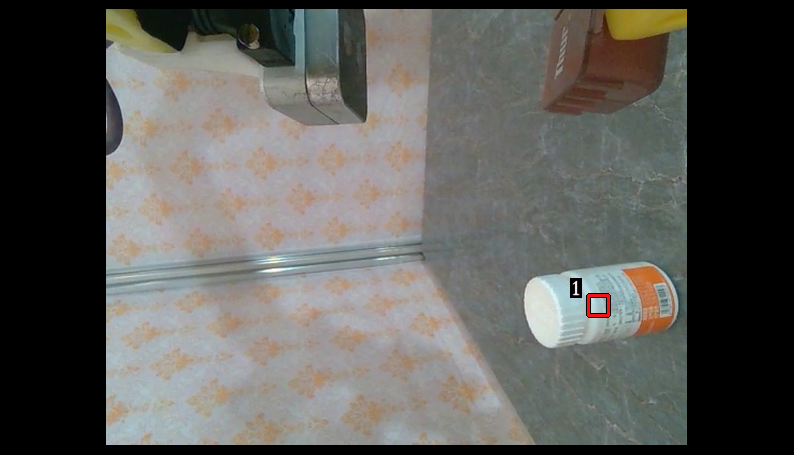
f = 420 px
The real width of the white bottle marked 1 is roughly 4.3 cm.
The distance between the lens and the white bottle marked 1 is 23.9 cm.
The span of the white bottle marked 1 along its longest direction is 9.0 cm.
